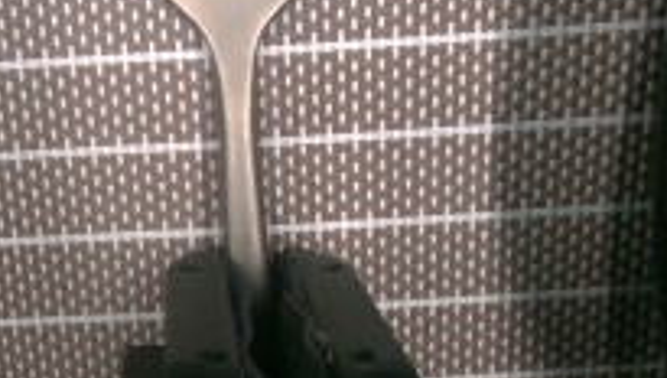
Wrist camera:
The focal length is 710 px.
The distance between the lens and point x=356, y=96 is 11 centimeters.
The front-to-back separation from point x=196, y=301 back to point x=174, y=43 is 2 centimeters.
Straight-line distance, point x=652, y=50 to point x=131, y=288: 8 centimeters.
The handle located at x=245, y=167 has a depth from the camera of 10 centimeters.
The camera sees point x=652, y=50 at a depth of 11 centimeters.
In this image, the depth of point x=131, y=288 is roughly 10 centimeters.
Point x=525, y=262 lies at roughly 11 centimeters from the camera.
The z-distance from the camera to point x=213, y=34 is 10 centimeters.
